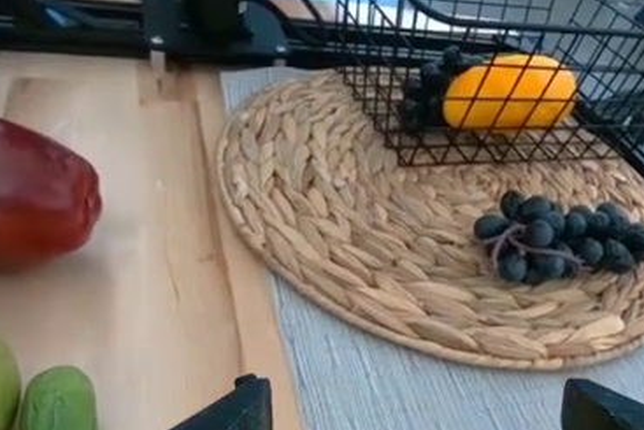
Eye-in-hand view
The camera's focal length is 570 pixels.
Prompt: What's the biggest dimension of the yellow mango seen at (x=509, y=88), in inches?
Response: 4.2

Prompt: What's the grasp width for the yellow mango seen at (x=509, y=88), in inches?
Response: 2.2

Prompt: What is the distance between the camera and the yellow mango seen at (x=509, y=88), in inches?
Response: 16.8

